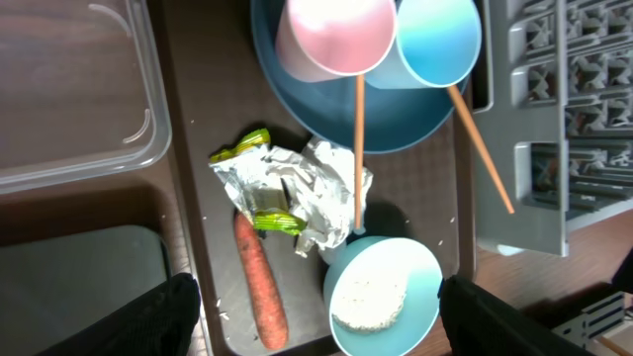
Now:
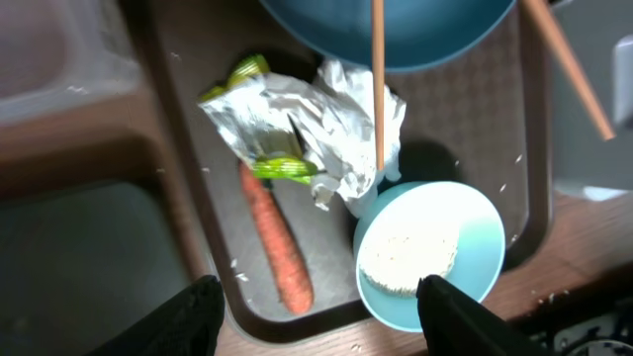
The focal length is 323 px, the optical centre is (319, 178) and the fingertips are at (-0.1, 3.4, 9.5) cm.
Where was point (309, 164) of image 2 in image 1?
[298, 219]
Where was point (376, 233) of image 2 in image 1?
[343, 278]
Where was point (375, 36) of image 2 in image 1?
[357, 127]
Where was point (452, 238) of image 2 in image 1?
[402, 283]
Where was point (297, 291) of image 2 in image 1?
[276, 328]
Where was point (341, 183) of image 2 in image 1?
[327, 237]
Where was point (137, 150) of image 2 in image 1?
[147, 198]
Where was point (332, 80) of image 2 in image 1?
[320, 154]
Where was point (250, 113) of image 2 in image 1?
[249, 173]
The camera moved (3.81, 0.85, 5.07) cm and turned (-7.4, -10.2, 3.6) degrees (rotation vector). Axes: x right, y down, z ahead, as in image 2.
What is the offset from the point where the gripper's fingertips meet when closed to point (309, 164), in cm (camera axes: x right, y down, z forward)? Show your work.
In image 1: (298, 219)
Lens distortion: small
With the camera's turn undone = (298, 219) rotated by (7.4, 10.2, -3.6) degrees = (357, 176)
Disparity in x = 357 − 309 = 48 px
Pixels from centre = 357 − 319 = 38 px
Depth = (focal length × move right − pixels from centre × move ahead) / disparity = (323 × 3.81 − 38 × 5.07) / 48 = (1230.63 − 192.66) / 48 = 1037.97 / 48 = 21.6 cm
Right of the camera = (x − centre x) × depth / focal length = (309 − 319) × 21.6 / 323 = -0.7 cm
Down from the camera = (y − centre y) × depth / focal length = (164 − 178) × 21.6 / 323 = -0.9 cm
From the fingertips = (right, down, depth) − fingertips = (-0.7, -0.9, 21.6) − (-0.1, 3.4, 9.5) = (-0.6, -4.3, 12.1) cm
Between the fingers? no
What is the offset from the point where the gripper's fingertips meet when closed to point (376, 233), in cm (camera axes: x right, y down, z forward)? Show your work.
In image 1: (343, 278)
Lens distortion: small
With the camera's turn undone = (343, 278) rotated by (7.4, 10.2, -3.6) degrees = (406, 233)
Disparity in x = 406 − 376 = 30 px
Pixels from centre = 406 − 319 = 87 px
Depth = (focal length × move right − pixels from centre × move ahead) / disparity = (323 × 3.81 − 87 × 5.07) / 30 = (1230.63 − 441.09) / 30 = 789.54 / 30 = 26.3 cm
Right of the camera = (x − centre x) × depth / focal length = (376 − 319) × 26.3 / 323 = 4.6 cm
Down from the camera = (y − centre y) × depth / focal length = (233 − 178) × 26.3 / 323 = 4.5 cm
From the fingertips = (right, down, depth) − fingertips = (4.6, 4.5, 26.3) − (-0.1, 3.4, 9.5) = (4.7, 1.1, 16.8) cm
Between the fingers? no
